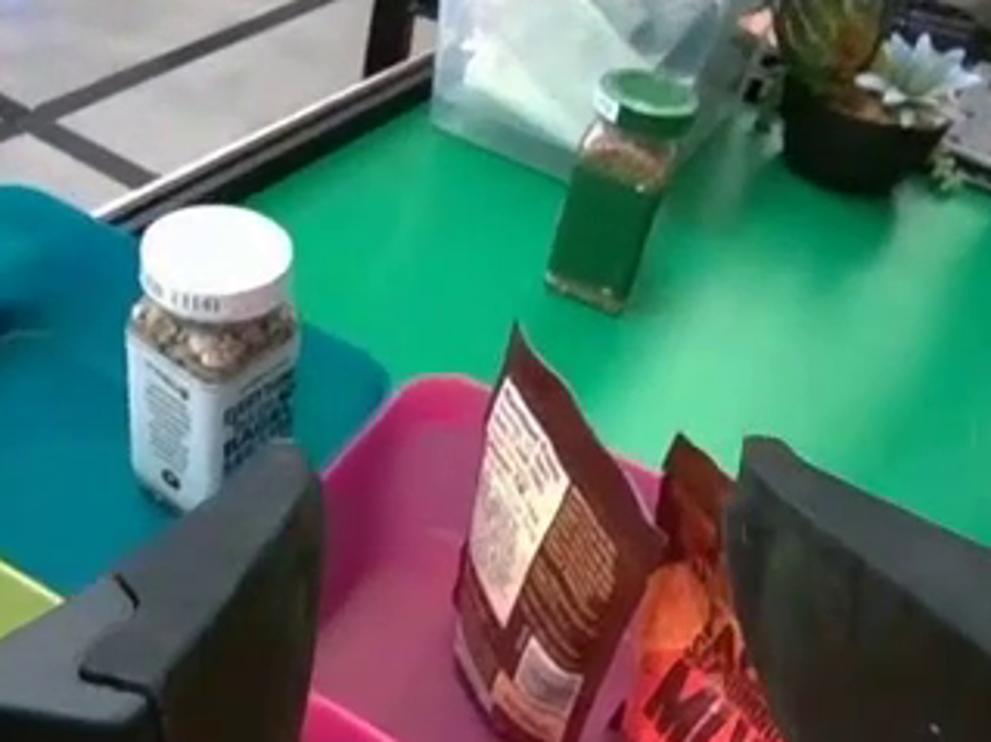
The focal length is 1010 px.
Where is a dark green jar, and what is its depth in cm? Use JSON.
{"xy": [644, 107], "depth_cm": 43.2}
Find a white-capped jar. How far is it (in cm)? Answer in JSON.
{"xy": [215, 336], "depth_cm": 30.1}
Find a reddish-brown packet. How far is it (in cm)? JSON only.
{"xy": [560, 547], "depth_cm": 25.6}
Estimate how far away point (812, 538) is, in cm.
8.4
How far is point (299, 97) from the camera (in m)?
2.366
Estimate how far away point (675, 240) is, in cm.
55.5
